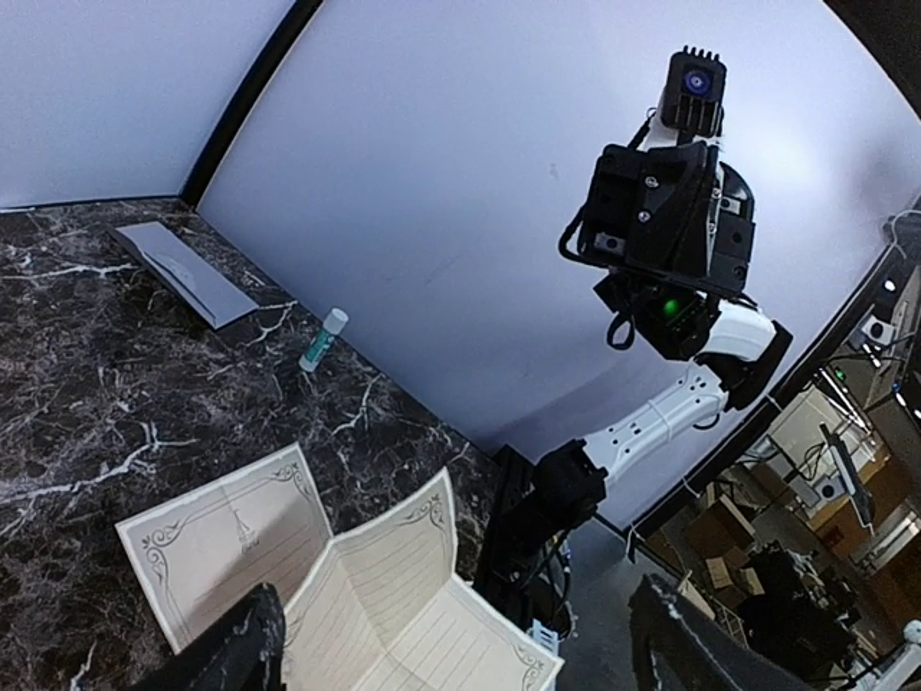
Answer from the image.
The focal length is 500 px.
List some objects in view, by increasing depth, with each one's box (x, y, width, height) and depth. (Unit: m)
cream decorative paper: [117, 443, 215, 209], 0.276 m
cream decorative paper: [283, 469, 280, 222], 0.319 m
gray flat box: [111, 222, 147, 108], 0.594 m
cardboard box: [705, 557, 27, 35], 2.907 m
cardboard box: [684, 495, 72, 64], 3.088 m

